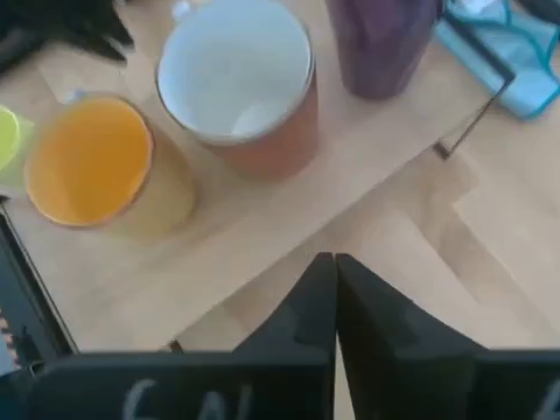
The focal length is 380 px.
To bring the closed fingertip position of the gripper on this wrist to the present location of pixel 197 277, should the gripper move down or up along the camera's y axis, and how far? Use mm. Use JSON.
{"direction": "down", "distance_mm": 36}

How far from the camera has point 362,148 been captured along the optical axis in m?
0.32

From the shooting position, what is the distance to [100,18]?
0.771 ft

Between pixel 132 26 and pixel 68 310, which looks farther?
pixel 132 26

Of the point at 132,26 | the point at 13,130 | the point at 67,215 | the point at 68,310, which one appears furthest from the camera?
the point at 132,26

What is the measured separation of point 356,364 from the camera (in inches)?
3.19

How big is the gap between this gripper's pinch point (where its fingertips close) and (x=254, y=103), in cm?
13.2

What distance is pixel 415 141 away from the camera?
1.013ft

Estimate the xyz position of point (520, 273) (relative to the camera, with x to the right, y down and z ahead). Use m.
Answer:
(0.268, 0.071, 0.403)

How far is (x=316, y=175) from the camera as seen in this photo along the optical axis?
318mm

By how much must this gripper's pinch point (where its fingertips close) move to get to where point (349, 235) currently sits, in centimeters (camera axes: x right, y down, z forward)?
(6.5, 1.1, 33.9)

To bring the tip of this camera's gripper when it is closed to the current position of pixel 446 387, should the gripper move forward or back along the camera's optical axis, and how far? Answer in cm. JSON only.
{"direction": "back", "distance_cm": 6.6}

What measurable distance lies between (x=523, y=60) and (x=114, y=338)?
20.63 inches

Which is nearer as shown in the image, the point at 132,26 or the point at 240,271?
the point at 240,271

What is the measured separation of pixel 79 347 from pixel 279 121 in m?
0.26

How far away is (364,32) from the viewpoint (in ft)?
0.75

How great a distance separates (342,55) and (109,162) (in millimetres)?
176

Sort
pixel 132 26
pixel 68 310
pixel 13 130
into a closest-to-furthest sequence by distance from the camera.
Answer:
pixel 68 310, pixel 13 130, pixel 132 26

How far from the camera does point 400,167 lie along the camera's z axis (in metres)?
0.31

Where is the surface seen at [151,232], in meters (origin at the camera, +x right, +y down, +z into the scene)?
(-0.097, 0.017, 0.294)

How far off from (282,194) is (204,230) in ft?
0.24

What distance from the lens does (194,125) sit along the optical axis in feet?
0.69

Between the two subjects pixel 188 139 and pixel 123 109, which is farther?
pixel 188 139

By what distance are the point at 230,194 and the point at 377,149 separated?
13.0 cm

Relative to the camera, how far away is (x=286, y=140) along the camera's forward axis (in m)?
0.22

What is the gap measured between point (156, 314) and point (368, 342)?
279 millimetres

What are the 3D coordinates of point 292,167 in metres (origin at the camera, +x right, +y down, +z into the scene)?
(0.010, -0.032, 0.283)
